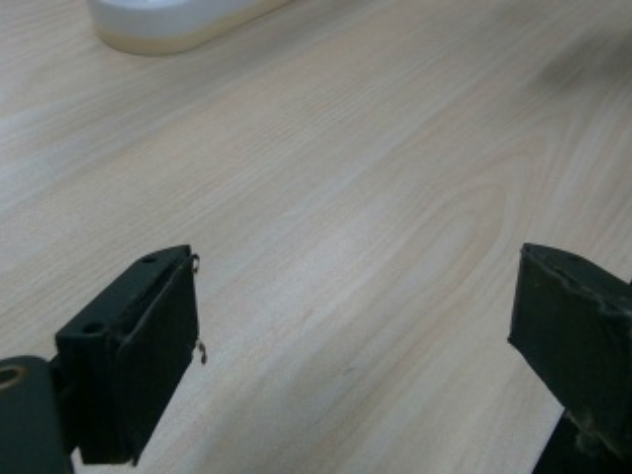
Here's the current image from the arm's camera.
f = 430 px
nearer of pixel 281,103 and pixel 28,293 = pixel 28,293
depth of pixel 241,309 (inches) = 5.6
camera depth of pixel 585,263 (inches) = 3.2
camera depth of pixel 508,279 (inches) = 6.3
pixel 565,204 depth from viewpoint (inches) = 7.4
